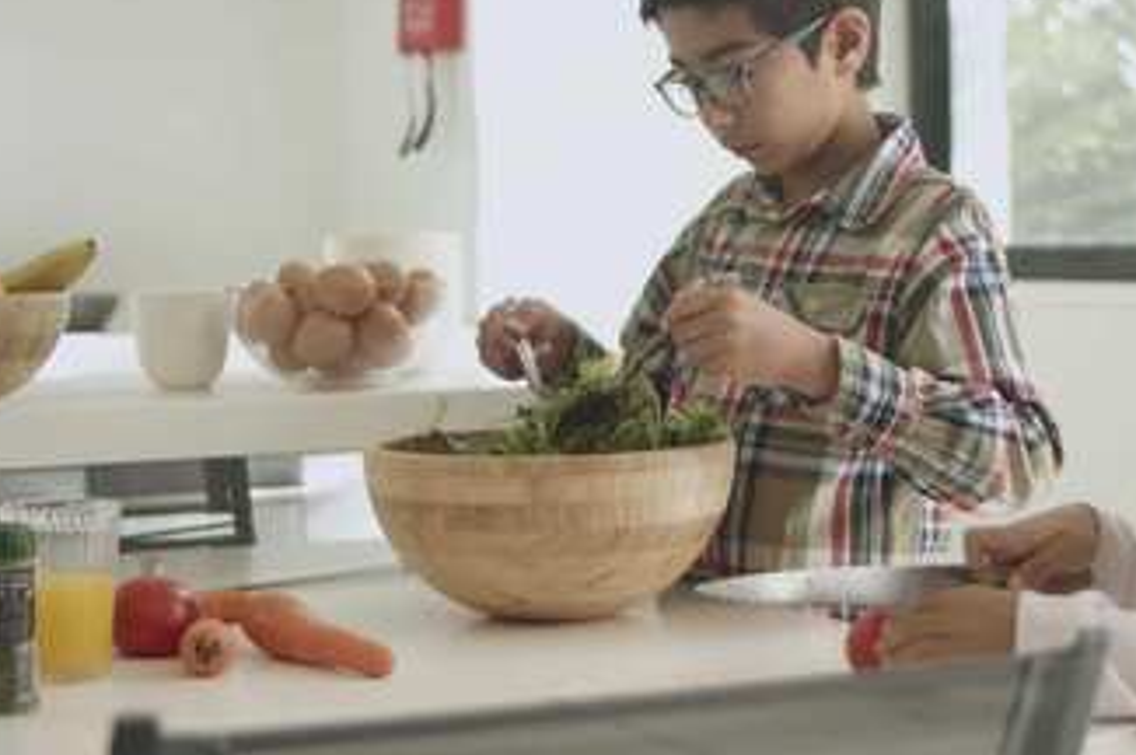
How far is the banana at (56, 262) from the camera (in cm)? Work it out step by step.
Edge pixels: (5, 291), (98, 246)
Physical span ≈ 7.9 cm
Apparent span = √((98 − 5)² + (291 − 246)²) = 103 px
Focal length ≈ 2240 px
Depth = focal length × physical span ÷ apparent span = 2240 × 7.9 ÷ 103 = 171.8 cm
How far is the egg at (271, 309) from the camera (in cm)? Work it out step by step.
Edge pixels: (267, 281), (267, 344)
Physical span ≈ 5.2 cm
Apparent span = 344 − 281 = 63 px
Depth = focal length × physical span ÷ apparent span = 2240 × 5.2 ÷ 63 = 184.9 cm
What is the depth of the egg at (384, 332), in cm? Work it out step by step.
Edge pixels: (383, 303), (383, 368)
Physical span ≈ 5.4 cm
Apparent span = 368 − 303 = 65 px
Depth = focal length × physical span ÷ apparent span = 2240 × 5.4 ÷ 65 = 186.1 cm
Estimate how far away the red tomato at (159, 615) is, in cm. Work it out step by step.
Edge pixels: (153, 573), (153, 658)
Physical span ≈ 5.4 cm
Apparent span = 658 − 573 = 85 px
Depth = focal length × physical span ÷ apparent span = 2240 × 5.4 ÷ 85 = 142.3 cm
